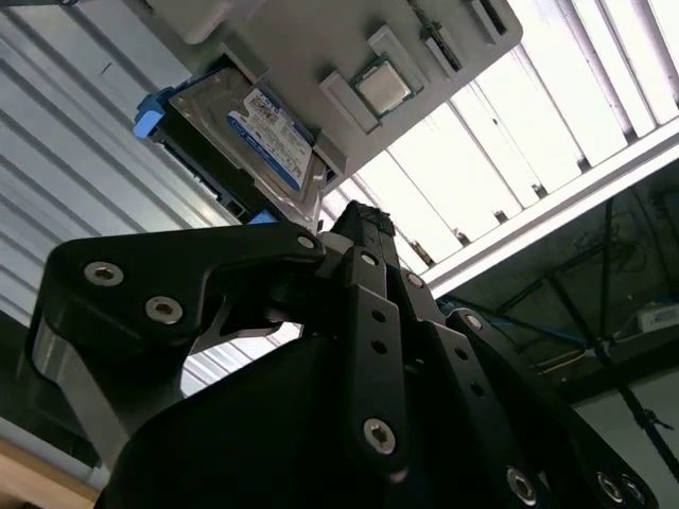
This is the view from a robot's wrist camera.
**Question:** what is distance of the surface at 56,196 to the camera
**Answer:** That's 15.8 in.

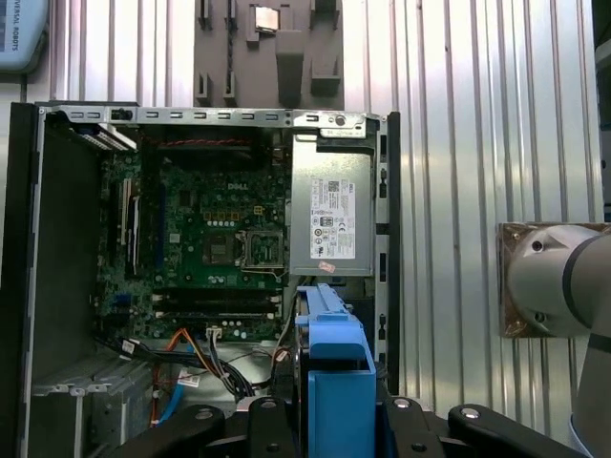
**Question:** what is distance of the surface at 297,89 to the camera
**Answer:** That's 19.0 in.

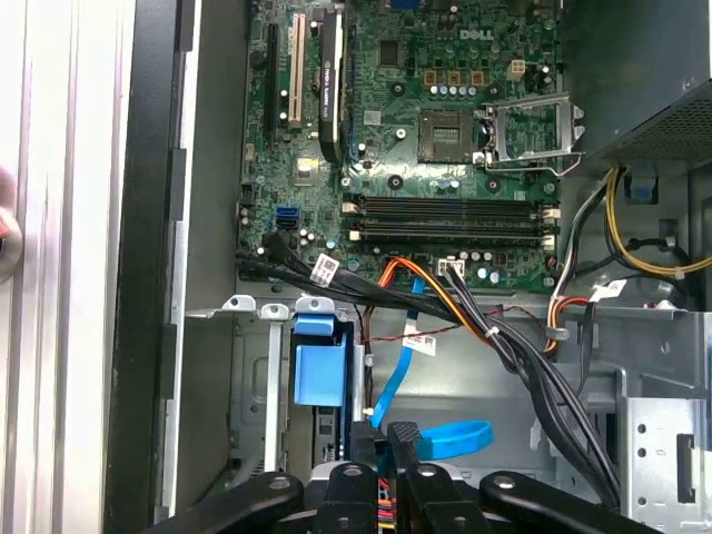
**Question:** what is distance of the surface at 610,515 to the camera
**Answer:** That's 3.8 in.

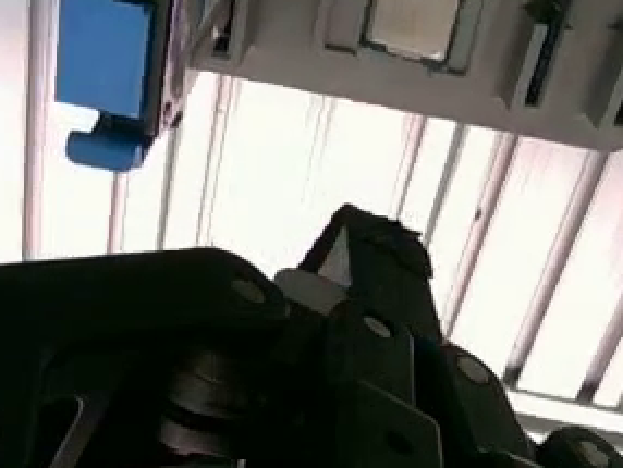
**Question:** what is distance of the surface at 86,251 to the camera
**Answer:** That's 16.1 in.

